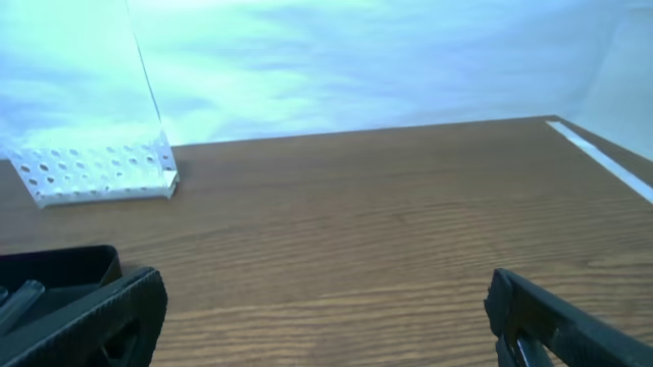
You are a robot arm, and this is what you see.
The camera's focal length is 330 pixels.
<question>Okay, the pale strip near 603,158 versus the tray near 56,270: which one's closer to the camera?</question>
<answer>The tray.</answer>
